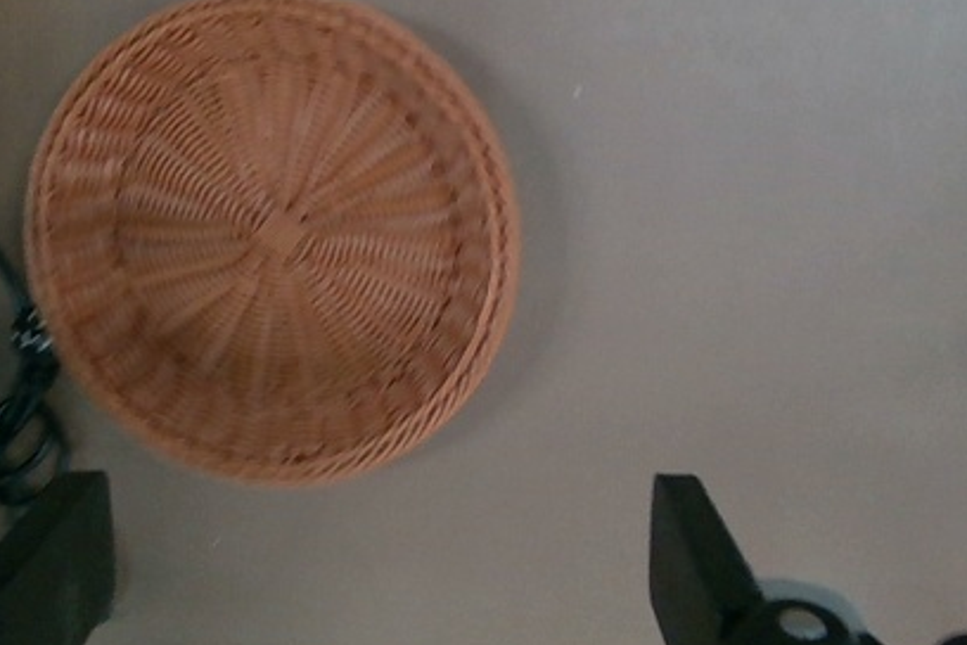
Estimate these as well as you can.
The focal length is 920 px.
The distance from the camera to the brown wicker basket near (x=273, y=228) comes out to 57.4 cm.
Centering the tool tip on the brown wicker basket near (x=273, y=228) calls for a sideways translation of 10.0 cm left.
